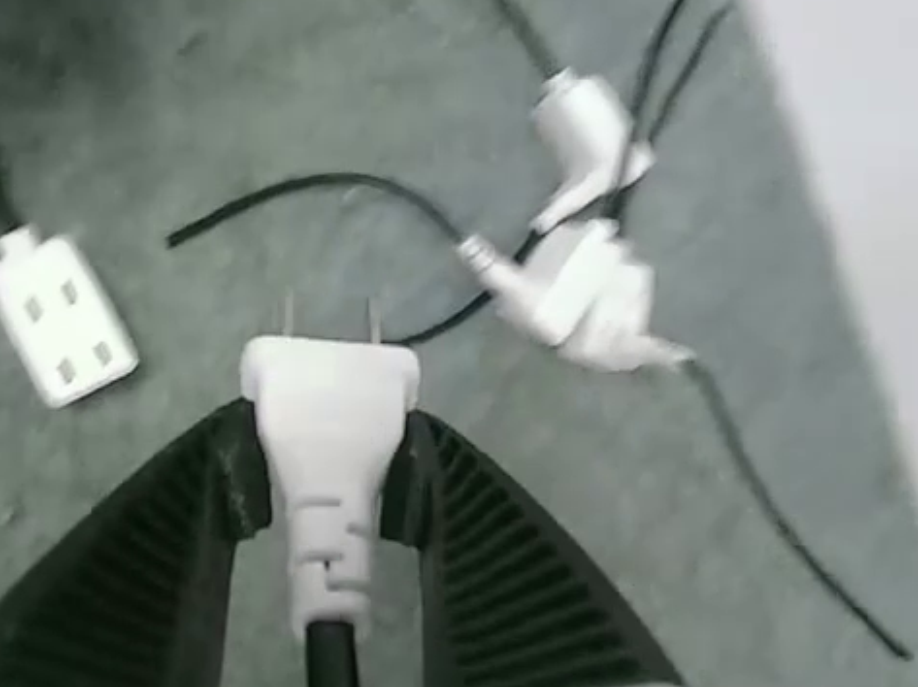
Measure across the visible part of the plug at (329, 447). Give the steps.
Actual size ≈ 4.1 cm
Edges: (329, 340), (329, 618)
Apparent size = 618 − 340 = 278 px
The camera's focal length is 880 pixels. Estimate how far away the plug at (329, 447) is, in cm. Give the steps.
Depth = focal length × actual size ÷ apparent size = 880 × 4.1 ÷ 278 = 13.0 cm
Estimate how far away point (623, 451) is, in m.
0.406
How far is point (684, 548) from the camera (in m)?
0.417
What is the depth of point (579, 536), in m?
0.390
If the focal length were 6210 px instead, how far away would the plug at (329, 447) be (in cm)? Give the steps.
Depth = focal length × actual size ÷ apparent size = 6210 × 4.1 ÷ 278 = 91.6 cm
